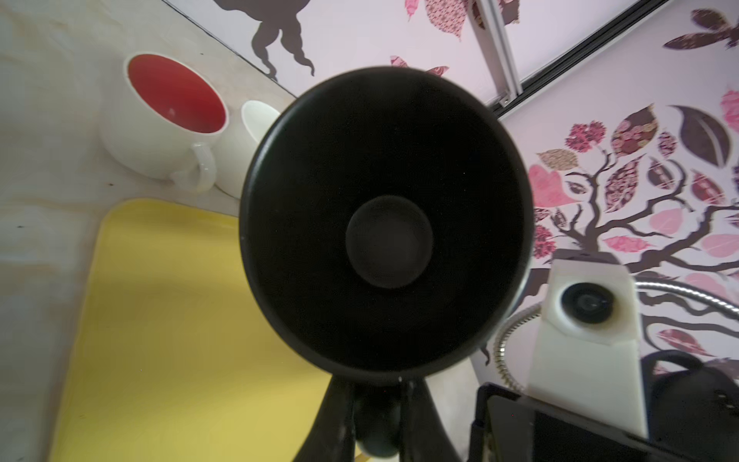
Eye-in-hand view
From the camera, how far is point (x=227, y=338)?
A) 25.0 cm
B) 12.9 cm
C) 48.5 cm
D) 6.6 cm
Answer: A
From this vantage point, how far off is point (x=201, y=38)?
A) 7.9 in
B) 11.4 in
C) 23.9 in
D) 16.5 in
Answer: D
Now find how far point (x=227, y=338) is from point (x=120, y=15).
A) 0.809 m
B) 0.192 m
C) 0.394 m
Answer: C
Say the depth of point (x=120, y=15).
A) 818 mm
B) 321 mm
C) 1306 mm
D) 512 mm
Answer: B
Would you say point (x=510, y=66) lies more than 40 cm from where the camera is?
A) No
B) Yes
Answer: B
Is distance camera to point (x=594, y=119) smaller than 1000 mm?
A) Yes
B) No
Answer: A
